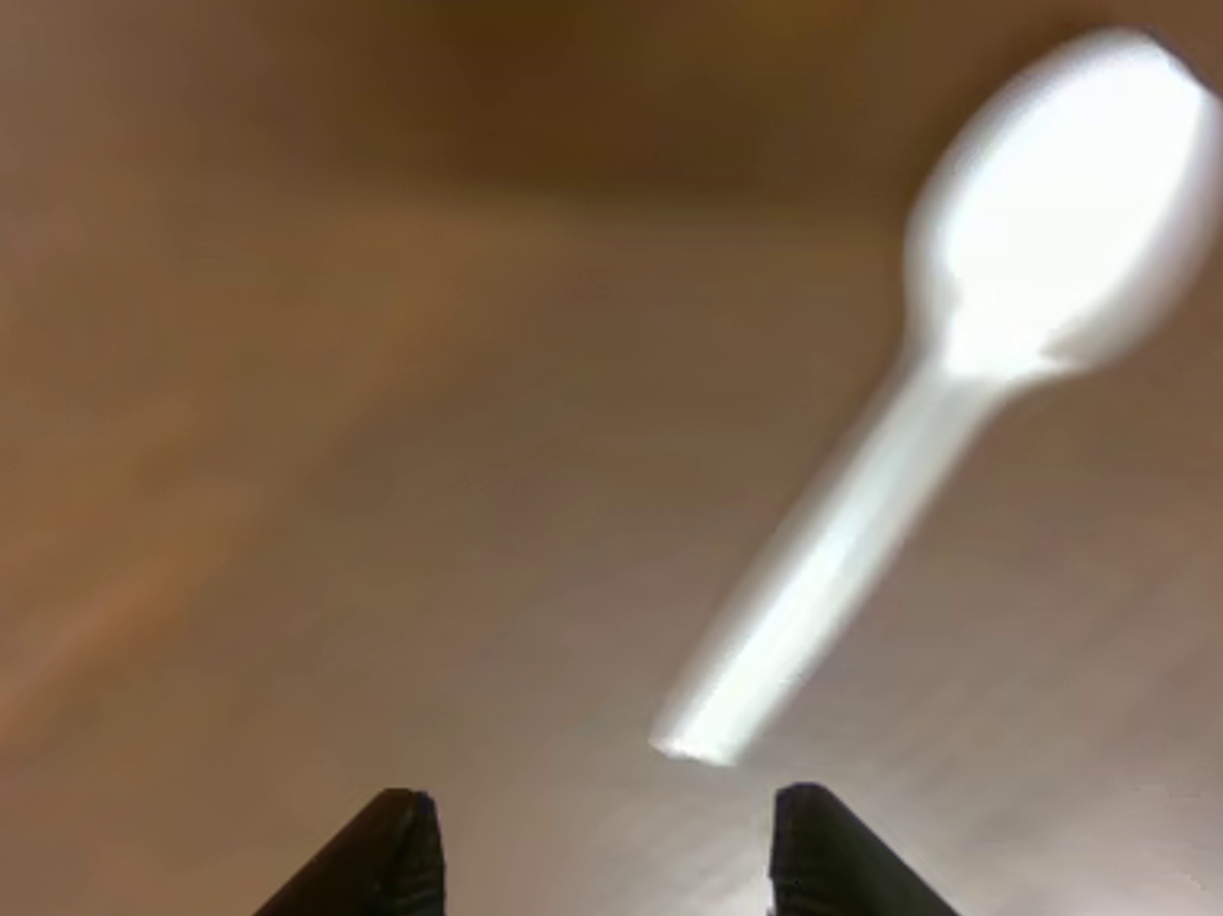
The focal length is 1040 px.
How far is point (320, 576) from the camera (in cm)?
24.9
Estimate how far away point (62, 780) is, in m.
0.27
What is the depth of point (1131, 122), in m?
0.21
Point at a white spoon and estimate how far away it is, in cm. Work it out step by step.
Position in the image: (1077, 193)
Endpoints: (684, 754), (1176, 66)
Apparent size = √((1176 − 684)² + (754 − 66)²) = 846 px
Actual size ≈ 17.6 cm
Distance = focal length × actual size / apparent size = 1040 × 17.6 / 846 = 21.6 cm
